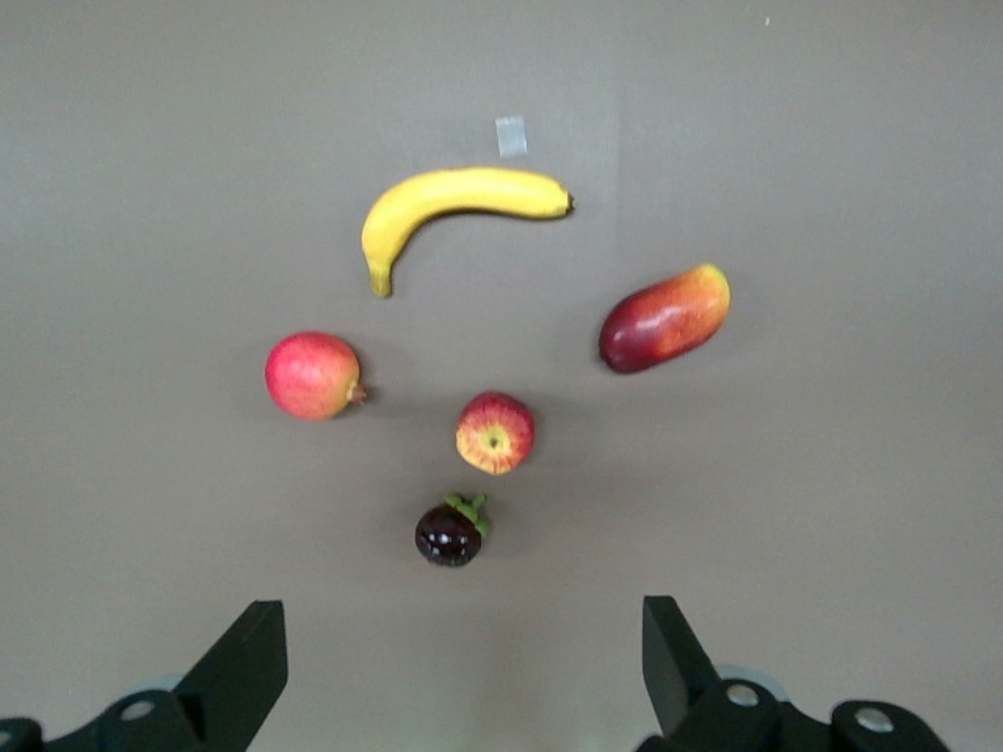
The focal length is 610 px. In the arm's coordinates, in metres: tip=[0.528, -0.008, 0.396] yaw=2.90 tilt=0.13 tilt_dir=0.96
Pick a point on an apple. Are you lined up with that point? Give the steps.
Apple: at (496, 430)
Where the gripper would land: (516, 358)
Error right in the picture: about -0.015 m
Error up in the picture: about -0.050 m
Picture right, in the arm's axes = (cos(yaw), sin(yaw)) = (cos(2.90), sin(2.90)) = (-0.971, 0.239)
Picture up, in the arm's axes = (-sin(yaw), cos(yaw)) = (-0.239, -0.971)
Move = error right * picture right + error up * picture up = -0.015 * (-0.971, 0.239) + (-0.050) * (-0.239, -0.971) = (0.027, 0.045) m
Target = tip + move = (0.528, -0.008) + (0.027, 0.045) = (0.555, 0.037) m
Length of the move = sqrt(0.027^2 + 0.045^2) = 0.052 m
Lined up (within 0.02 m)? 0.052 >= 0.02, so no
